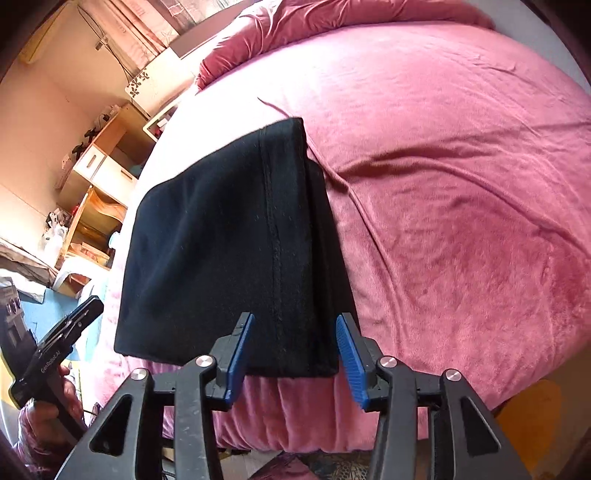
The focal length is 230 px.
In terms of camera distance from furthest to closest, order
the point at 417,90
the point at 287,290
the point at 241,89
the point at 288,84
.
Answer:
the point at 241,89 > the point at 288,84 > the point at 417,90 > the point at 287,290

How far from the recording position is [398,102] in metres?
0.253

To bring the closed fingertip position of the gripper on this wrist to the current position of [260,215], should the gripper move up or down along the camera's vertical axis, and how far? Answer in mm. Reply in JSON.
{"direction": "up", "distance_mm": 72}

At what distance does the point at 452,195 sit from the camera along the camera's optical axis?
0.662 ft

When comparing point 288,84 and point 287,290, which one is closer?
point 287,290

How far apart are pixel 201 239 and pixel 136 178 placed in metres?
1.825

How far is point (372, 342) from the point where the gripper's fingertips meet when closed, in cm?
5.2

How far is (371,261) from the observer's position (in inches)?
8.44

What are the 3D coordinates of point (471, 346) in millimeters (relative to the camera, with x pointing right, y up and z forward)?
(155, -79, 142)

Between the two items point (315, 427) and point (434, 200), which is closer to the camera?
point (315, 427)

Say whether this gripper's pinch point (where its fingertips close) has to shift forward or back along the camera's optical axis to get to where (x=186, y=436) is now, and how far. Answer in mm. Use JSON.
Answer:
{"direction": "back", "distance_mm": 89}

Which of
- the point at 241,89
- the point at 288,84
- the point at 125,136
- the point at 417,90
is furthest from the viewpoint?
the point at 125,136

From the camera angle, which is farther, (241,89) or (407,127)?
(241,89)

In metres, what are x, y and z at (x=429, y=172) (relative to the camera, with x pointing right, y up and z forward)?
(0.159, 0.100, 0.221)

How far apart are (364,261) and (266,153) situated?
14.0cm

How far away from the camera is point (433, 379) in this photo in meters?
0.066

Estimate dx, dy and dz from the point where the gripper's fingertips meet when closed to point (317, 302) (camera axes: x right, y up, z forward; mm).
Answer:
(15, 3, 31)

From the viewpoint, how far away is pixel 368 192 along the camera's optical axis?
245 mm

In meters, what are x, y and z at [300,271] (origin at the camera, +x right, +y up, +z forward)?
(0.004, -0.011, 0.161)

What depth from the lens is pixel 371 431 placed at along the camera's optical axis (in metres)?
0.150

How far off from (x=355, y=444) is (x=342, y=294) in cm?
14.8

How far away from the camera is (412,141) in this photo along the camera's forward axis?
23.5cm

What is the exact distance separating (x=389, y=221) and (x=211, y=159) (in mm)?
201

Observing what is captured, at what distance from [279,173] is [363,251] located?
0.112 m

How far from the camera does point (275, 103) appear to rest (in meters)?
0.371

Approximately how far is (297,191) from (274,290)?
3.15 inches

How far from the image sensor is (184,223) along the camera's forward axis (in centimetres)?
21.8
